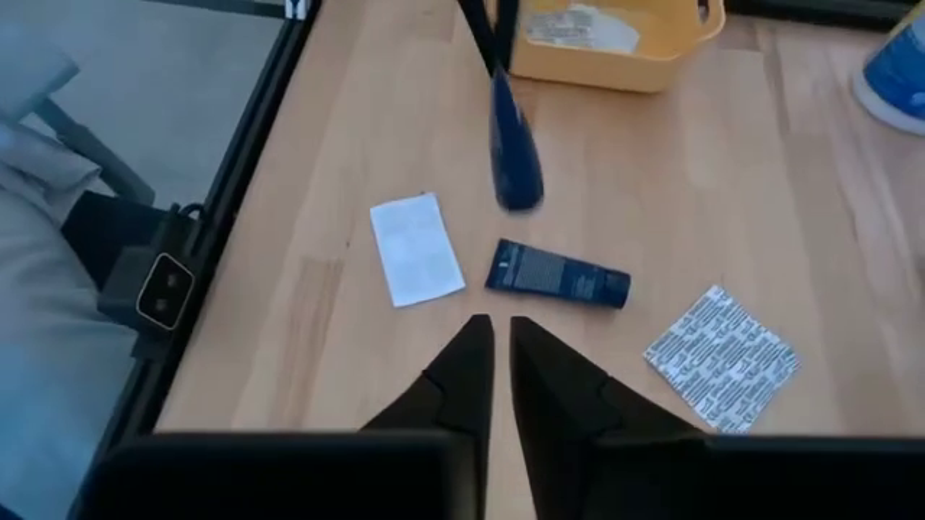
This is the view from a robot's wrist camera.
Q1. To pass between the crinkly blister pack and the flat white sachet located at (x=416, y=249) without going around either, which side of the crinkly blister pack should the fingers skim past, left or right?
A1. left

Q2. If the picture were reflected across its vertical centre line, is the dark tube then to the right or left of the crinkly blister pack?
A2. right

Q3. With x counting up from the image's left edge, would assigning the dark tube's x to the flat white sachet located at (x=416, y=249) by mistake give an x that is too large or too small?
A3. too large

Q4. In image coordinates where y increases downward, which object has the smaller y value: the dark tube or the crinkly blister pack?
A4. the dark tube

